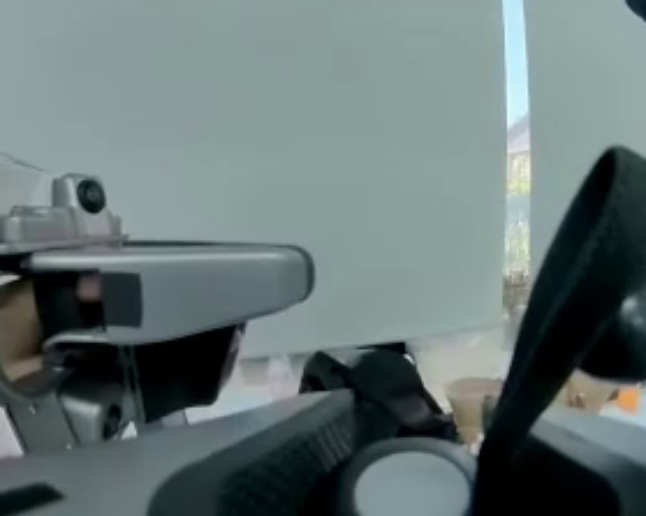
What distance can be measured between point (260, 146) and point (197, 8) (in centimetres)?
29.7

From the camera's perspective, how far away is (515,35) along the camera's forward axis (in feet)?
1.848

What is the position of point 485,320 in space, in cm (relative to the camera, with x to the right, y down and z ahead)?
(33.8, 14.1, 68.6)

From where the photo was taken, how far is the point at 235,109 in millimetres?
616

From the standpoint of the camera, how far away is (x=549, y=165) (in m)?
0.609

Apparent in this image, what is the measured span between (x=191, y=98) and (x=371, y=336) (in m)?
0.563

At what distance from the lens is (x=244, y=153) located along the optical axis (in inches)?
24.86

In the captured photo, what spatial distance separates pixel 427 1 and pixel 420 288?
1.903 ft

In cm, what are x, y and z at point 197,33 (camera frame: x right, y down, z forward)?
(-25.2, -40.1, 58.8)

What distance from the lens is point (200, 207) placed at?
65.1cm

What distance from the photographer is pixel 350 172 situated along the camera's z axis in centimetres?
63.4

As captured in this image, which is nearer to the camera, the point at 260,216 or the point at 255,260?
the point at 255,260

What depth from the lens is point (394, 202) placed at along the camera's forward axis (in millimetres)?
642

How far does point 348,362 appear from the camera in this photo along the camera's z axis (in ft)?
2.265

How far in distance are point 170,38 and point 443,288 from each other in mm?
714

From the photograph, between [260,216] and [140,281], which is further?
[260,216]

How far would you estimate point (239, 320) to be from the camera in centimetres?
13.7

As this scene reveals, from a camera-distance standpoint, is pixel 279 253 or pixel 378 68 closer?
pixel 279 253

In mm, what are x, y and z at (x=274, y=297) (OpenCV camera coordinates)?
(-18, 15, 137)

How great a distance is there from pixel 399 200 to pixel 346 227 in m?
0.113

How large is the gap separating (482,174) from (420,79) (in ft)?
0.740
